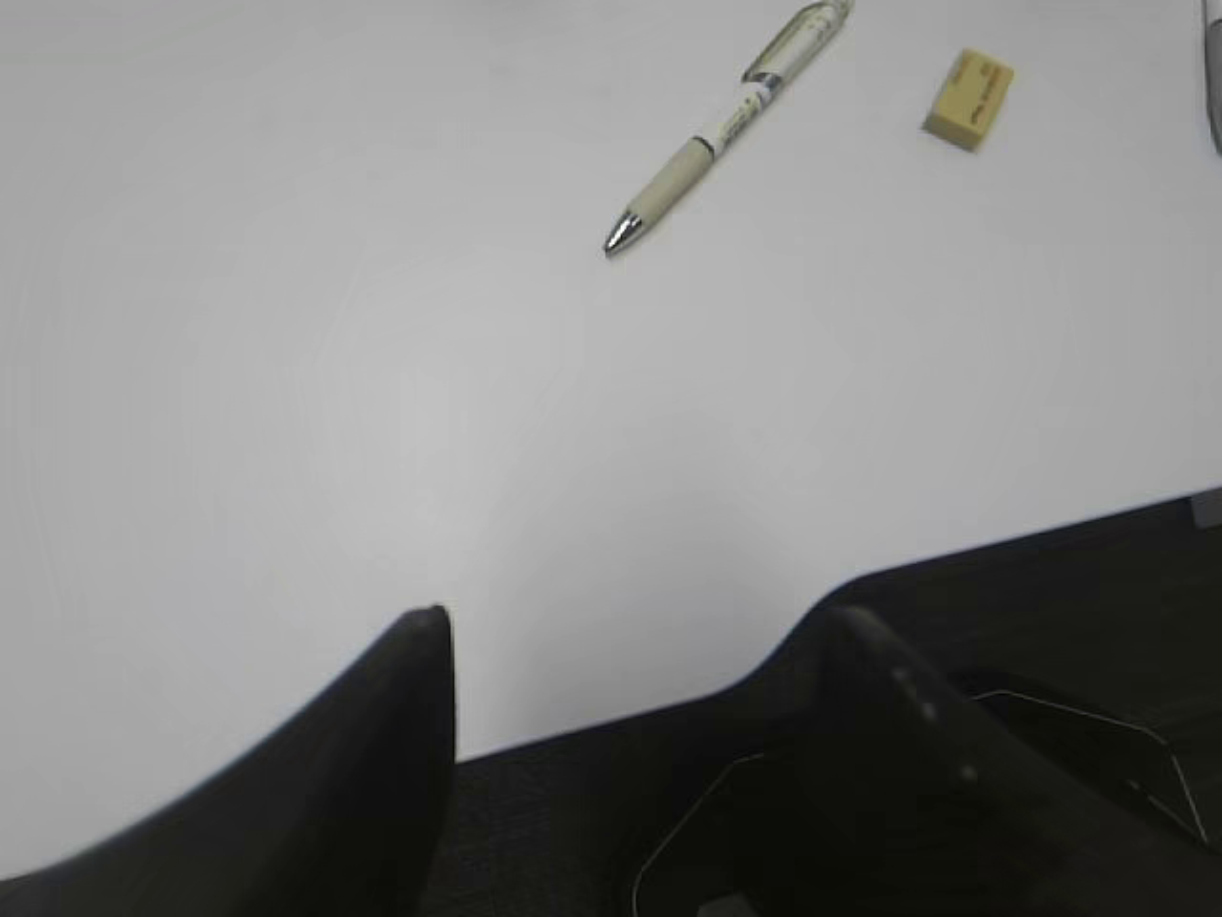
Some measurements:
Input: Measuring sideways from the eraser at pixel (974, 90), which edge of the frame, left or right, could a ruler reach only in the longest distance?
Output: Left
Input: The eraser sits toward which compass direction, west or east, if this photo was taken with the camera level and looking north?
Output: East
